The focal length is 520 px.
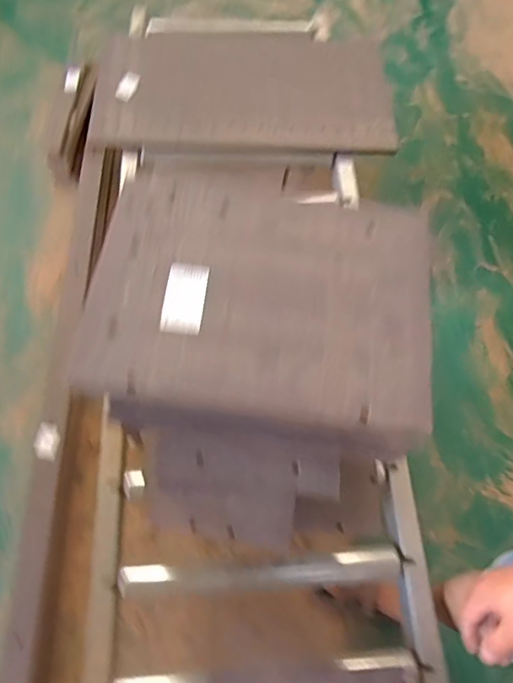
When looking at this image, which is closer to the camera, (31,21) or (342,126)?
(342,126)

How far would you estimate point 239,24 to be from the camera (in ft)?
4.898

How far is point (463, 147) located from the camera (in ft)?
5.821

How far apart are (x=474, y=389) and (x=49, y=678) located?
3.941 ft

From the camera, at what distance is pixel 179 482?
0.711m

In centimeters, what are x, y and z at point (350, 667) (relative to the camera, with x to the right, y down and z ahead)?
(15.0, 51.9, 82.7)

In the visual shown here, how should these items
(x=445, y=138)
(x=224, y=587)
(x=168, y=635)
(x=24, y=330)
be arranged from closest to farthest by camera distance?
(x=224, y=587), (x=168, y=635), (x=24, y=330), (x=445, y=138)

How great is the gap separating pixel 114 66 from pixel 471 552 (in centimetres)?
161.1

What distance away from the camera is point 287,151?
131.7 centimetres

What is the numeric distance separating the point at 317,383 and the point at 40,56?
2047 mm

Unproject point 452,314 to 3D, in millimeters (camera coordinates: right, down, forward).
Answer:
(561, -78, 1485)

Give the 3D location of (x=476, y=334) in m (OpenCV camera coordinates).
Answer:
(0.619, -0.020, 1.462)

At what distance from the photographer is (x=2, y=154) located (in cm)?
178.5

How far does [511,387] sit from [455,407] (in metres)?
0.188

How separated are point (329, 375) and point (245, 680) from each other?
0.550 meters

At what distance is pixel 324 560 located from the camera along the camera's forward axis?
0.936 metres

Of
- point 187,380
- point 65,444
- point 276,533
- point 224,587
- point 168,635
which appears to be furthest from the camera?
point 65,444

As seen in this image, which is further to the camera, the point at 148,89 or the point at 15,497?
the point at 148,89

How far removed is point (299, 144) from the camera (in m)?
1.317

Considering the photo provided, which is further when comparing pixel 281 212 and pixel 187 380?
pixel 281 212

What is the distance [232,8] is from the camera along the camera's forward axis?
206.0 centimetres

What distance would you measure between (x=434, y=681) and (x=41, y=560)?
0.827 metres

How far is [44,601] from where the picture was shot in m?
1.126
